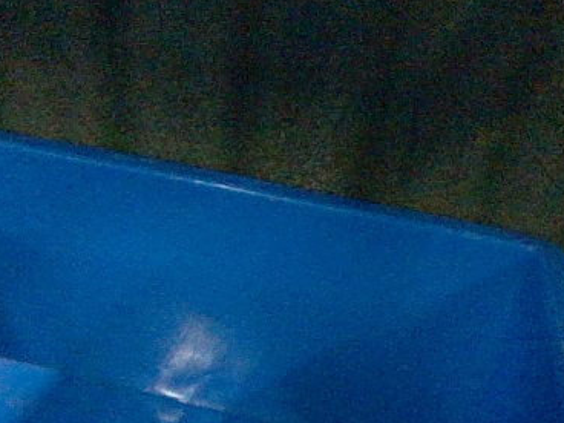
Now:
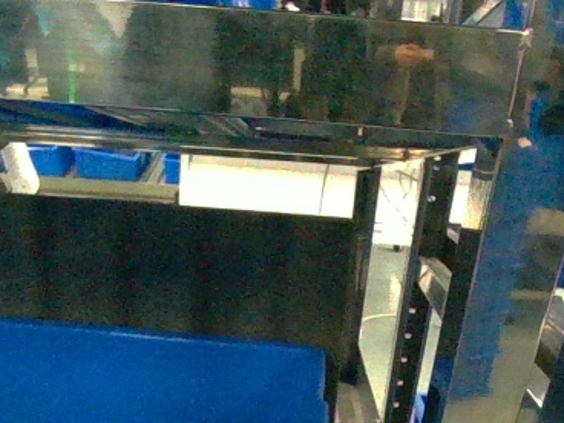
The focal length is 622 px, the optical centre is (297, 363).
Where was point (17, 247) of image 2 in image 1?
[65, 19]
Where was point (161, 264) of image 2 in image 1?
[305, 68]
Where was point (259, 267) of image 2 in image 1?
[481, 88]
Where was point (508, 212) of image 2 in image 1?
out of view
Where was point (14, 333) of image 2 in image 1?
[62, 169]
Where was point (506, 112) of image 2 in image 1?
out of view
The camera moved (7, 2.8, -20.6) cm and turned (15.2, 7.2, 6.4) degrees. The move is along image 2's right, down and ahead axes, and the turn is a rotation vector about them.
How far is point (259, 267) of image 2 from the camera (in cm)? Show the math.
In image 1: (481, 88)
Lens distortion: small
Corrected for the turn = (481, 88) rotated by (-15.2, -7.2, -6.4) degrees = (368, 260)
Parallax in x = 368 - 259 = 109 px
Pixels from centre = 368 - 297 = 71 px
Depth = (focal length × move right - pixels from centre × move ahead) / parallax = (622 × 7 - 71 × (-20.6)) / 109 = (4354 - (-1462.6)) / 109 = 5816.6 / 109 = 53.4 cm
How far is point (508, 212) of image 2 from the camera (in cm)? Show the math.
In image 1: out of view, so can't triangulate
Depth ≈ 24.5 cm
